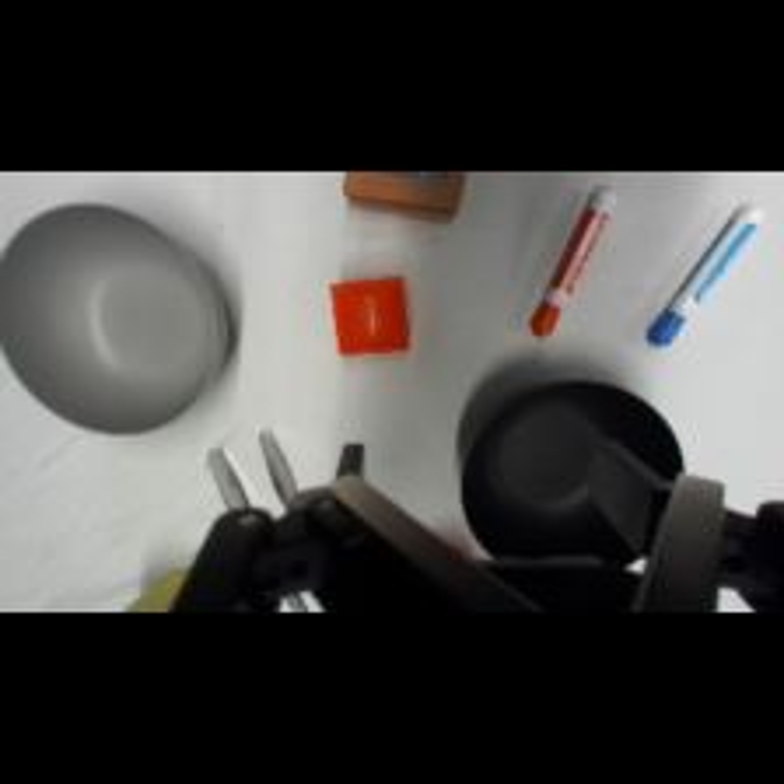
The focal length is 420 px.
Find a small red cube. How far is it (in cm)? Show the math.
Pixel: (372, 316)
Edges: (332, 319), (409, 313)
Span in pixels = √((409 - 332)² + (319 - 313)²) = 77 px
True span ≈ 5.9 cm
Distance from the camera = focal length × true span / span in pixels = 420 × 5.9 / 77 = 32.2 cm
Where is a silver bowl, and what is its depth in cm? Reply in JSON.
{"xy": [110, 316], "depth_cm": 37.9}
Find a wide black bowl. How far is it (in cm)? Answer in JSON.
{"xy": [561, 456], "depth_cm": 39.4}
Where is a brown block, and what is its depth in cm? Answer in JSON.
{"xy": [404, 190], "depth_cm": 31.7}
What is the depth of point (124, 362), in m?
0.39
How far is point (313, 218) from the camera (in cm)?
35.8
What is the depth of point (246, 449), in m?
0.41
